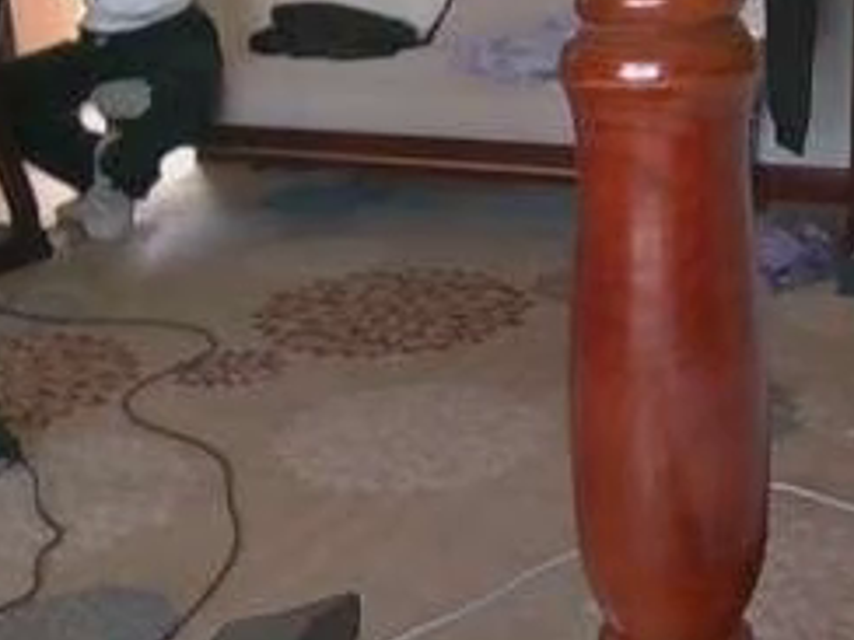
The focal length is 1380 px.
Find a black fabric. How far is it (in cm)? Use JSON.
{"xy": [306, 26], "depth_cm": 387.6}
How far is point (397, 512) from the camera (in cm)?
203.0
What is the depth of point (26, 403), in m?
2.45
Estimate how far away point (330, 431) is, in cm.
231.9
